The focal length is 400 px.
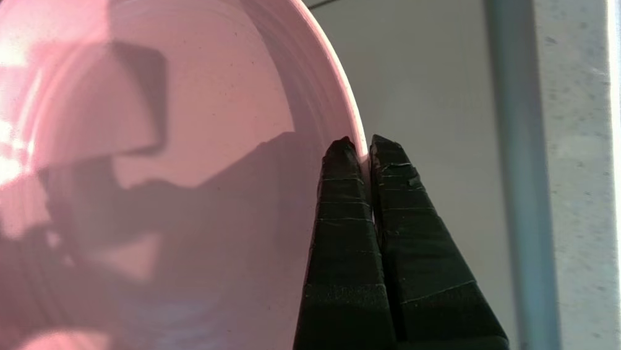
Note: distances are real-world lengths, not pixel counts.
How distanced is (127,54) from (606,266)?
0.289 meters

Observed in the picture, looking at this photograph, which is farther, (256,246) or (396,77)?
(396,77)

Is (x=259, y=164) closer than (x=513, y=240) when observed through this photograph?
Yes

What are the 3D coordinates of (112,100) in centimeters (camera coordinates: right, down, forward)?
(-9.5, -3.6, 19.8)

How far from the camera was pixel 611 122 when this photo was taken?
0.210m

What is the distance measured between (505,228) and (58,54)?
290mm

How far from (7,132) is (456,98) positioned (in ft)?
0.870

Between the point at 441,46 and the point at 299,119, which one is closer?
the point at 299,119

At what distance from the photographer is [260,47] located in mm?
159

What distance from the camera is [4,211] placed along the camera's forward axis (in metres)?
0.201

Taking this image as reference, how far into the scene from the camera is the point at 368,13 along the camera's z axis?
1.031 ft

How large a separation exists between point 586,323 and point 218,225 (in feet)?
0.789

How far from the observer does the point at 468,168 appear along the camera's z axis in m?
0.290

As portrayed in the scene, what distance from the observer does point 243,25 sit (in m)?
0.160

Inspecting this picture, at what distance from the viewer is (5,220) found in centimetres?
20.1

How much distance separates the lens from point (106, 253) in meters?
0.204

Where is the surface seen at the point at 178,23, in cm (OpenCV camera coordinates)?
(-5.6, -6.5, 17.5)
